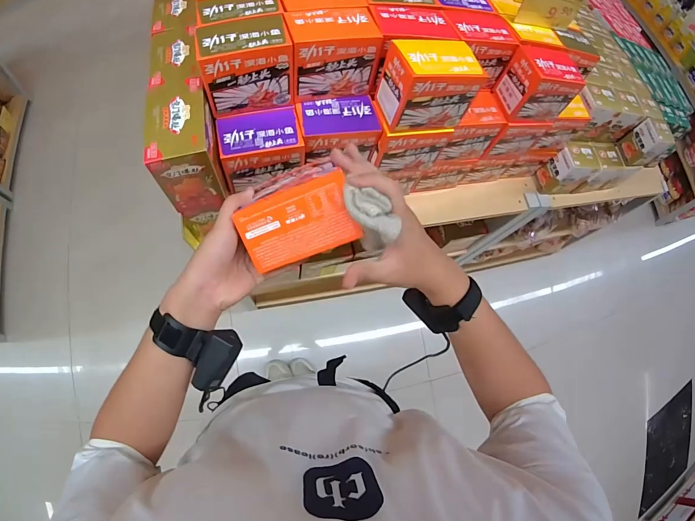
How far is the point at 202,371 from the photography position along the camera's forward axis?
0.345 m

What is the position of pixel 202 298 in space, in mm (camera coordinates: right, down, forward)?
(-147, 39, 353)

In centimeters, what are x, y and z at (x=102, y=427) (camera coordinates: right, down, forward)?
(-25.5, 18.7, 30.3)

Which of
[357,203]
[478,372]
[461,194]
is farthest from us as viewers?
[461,194]

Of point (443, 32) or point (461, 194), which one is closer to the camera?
point (443, 32)

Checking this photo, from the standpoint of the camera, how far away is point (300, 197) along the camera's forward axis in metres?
0.355

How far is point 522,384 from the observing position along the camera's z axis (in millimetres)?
409

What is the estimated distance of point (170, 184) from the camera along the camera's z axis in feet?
1.457

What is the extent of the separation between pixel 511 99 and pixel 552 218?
2.663 feet

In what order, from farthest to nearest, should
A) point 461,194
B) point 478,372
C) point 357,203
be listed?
1. point 461,194
2. point 478,372
3. point 357,203

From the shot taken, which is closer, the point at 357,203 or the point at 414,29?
the point at 357,203

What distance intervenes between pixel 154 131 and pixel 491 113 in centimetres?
54.2

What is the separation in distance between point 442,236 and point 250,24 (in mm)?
784

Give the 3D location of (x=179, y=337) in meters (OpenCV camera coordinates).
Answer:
(-0.165, 0.079, 0.335)

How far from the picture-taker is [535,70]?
463 mm

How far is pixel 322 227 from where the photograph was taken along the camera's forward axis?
365 mm

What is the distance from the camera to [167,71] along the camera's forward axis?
0.432 metres

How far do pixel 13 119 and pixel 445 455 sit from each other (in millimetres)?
2596

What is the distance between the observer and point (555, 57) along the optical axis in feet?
1.599

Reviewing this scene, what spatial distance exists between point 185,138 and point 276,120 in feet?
0.488

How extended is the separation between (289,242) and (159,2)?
0.531 metres

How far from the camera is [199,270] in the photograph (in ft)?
1.143

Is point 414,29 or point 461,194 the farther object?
point 461,194
